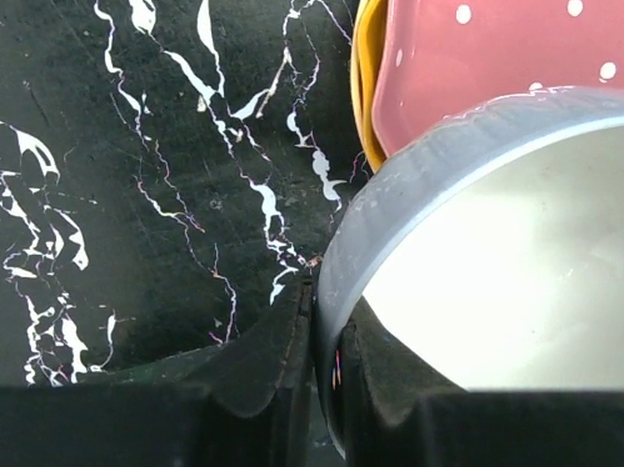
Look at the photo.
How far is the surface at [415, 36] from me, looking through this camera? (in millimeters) 212 millimeters
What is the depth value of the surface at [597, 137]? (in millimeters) 134 millimeters
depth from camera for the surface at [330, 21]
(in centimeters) 25.3 centimeters
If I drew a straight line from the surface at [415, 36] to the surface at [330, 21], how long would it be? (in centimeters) 5.7 centimeters
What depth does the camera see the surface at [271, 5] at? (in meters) 0.249 meters
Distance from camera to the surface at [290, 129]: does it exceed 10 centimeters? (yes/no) Yes
